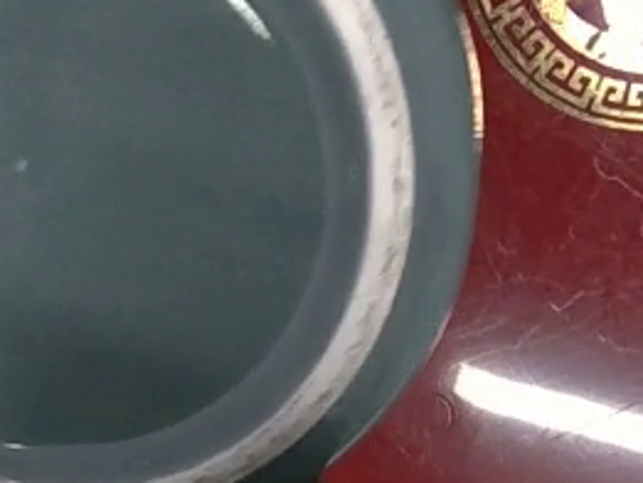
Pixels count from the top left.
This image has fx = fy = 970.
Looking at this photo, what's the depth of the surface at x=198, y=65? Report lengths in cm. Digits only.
8.7
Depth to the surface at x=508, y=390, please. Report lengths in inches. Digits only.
7.5
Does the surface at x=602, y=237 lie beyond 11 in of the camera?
no
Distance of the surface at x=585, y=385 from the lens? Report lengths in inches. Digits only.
7.5
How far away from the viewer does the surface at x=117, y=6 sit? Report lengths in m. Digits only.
0.085
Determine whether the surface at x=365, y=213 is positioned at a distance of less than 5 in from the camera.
yes
